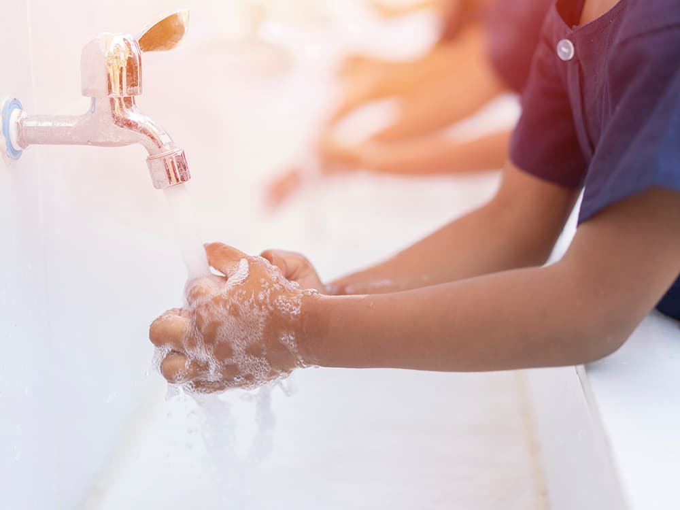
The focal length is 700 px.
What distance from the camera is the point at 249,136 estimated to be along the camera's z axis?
1.37 m

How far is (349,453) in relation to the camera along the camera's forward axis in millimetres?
880

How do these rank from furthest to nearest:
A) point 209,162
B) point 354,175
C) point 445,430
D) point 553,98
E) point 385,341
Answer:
point 354,175, point 209,162, point 445,430, point 553,98, point 385,341

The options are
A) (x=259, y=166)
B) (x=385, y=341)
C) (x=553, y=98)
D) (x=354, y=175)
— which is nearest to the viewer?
(x=385, y=341)

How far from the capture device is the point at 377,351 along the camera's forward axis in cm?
56

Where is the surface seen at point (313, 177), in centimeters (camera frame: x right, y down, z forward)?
(-6, -18, 166)

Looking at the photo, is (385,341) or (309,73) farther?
(309,73)

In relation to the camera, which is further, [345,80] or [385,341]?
[345,80]

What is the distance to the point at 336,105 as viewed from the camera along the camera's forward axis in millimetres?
1769

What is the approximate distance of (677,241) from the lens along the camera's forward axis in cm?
47

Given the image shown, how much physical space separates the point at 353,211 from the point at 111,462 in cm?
91

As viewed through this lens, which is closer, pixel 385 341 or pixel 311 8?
pixel 385 341

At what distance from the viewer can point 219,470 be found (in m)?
0.80

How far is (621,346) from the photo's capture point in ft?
1.82

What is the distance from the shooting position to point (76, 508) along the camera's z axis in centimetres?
76

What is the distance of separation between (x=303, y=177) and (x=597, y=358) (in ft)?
3.81

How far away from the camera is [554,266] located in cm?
53

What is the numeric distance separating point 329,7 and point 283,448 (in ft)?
4.11

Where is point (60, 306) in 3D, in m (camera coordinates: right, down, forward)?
(-0.27, 0.05, 0.69)

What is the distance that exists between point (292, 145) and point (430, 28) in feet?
2.07

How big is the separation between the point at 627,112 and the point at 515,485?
50 cm

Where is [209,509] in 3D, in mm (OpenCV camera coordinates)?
(-144, 281, 770)

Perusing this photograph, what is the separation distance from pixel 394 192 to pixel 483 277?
1.15 meters
